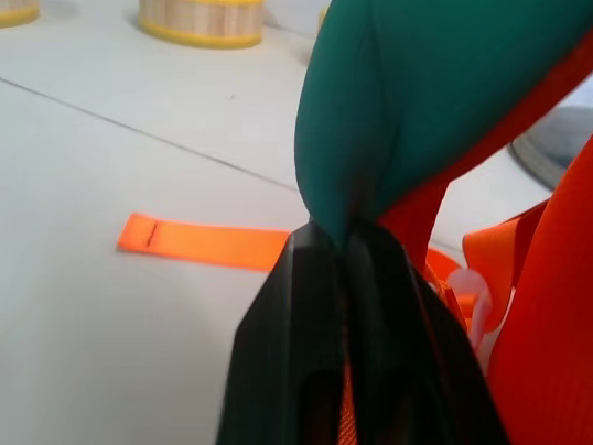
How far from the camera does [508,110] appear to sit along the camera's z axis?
0.214ft

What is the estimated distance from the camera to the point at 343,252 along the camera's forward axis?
0.079 metres

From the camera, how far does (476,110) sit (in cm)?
6.6

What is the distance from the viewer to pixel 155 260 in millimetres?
223

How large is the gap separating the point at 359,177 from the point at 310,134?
0.012 m

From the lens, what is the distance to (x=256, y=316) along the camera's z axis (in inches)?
2.66

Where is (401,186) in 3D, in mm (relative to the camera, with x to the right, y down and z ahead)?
(20, -7, 81)

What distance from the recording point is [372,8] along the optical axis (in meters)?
0.070

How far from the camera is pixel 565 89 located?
64 mm

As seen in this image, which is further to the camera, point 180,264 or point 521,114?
point 180,264

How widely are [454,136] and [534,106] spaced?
0.012 metres

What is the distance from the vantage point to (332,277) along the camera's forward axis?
6.8cm

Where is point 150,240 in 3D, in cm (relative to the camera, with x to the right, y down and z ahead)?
(-7.6, 0.9, 22.9)

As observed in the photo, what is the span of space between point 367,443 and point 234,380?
23mm

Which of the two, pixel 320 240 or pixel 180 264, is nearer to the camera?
pixel 320 240

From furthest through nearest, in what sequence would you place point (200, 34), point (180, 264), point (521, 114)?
1. point (200, 34)
2. point (180, 264)
3. point (521, 114)

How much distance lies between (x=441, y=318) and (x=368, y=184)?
0.094 ft

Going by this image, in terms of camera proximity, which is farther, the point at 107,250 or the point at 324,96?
the point at 107,250

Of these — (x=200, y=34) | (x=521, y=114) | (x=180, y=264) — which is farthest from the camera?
(x=200, y=34)

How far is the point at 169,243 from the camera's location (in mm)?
227

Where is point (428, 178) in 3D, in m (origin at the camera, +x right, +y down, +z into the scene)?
(0.024, -0.008, 0.078)
